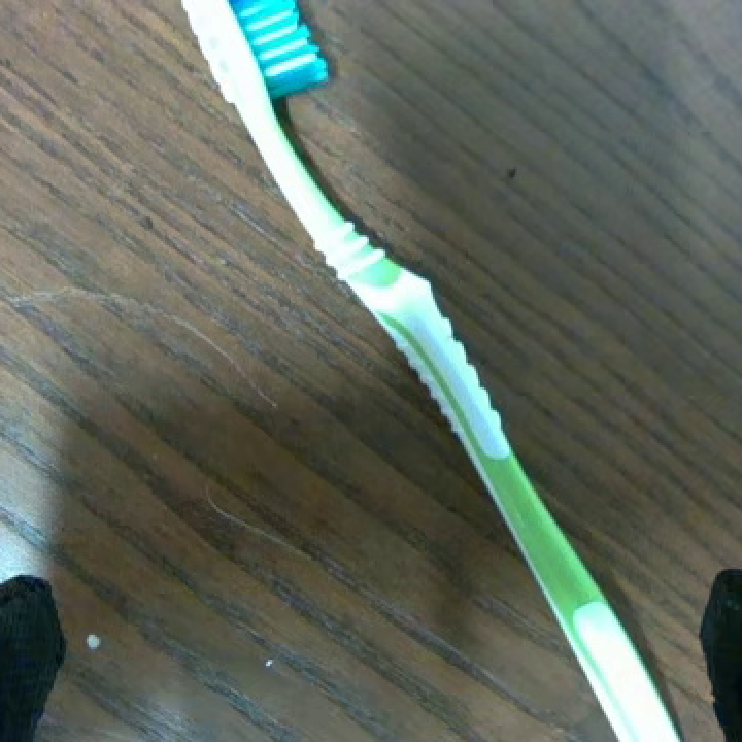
In image terms, is the green-and-white toothbrush at (262, 52) left of the end effector? Yes or no? Yes
How far away along the pointing direction is the green-and-white toothbrush at (262, 52) from the gripper fingertips? 6.7 centimeters
